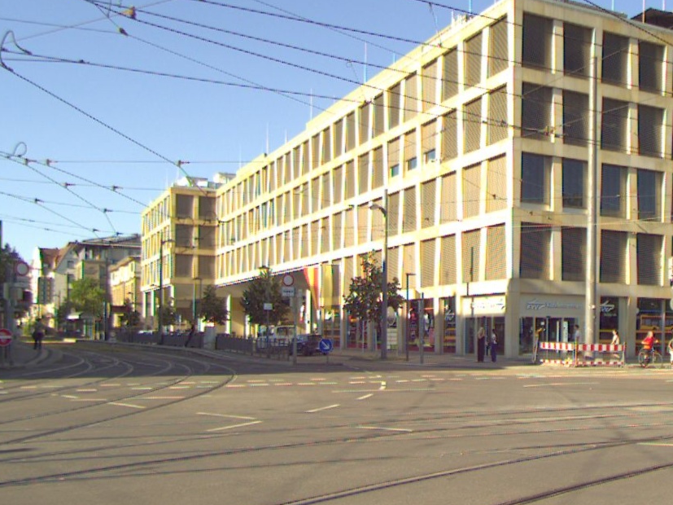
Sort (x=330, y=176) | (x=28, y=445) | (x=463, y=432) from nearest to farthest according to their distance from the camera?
1. (x=28, y=445)
2. (x=463, y=432)
3. (x=330, y=176)

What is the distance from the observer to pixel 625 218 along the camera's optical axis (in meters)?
46.0

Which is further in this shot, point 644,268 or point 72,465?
point 644,268

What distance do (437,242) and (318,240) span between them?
22.0m

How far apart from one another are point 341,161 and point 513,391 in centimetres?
5090

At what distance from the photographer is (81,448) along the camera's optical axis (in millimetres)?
9269

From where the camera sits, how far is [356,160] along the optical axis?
64154mm

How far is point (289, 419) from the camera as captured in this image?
12038 millimetres

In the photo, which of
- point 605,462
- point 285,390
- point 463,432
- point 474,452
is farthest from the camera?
point 285,390

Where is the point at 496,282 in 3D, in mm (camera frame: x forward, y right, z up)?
(43857, 8905, -1546)

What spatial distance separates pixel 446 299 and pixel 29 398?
36.9m

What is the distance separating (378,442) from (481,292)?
121 ft

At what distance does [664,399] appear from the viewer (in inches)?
623

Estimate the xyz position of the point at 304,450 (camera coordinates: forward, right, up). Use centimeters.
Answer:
(918, -35, -218)

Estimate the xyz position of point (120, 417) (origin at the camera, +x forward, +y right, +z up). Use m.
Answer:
(12.39, -3.20, -2.39)

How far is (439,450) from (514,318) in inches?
1371

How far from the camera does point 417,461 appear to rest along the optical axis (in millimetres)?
8368

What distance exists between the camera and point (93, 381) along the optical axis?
19508mm

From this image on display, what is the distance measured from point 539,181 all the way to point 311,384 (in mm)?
28997

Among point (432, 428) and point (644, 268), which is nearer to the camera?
point (432, 428)

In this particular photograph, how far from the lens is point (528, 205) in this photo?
43.5m

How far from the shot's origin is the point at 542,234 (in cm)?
4409

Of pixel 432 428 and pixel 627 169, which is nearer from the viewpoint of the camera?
pixel 432 428
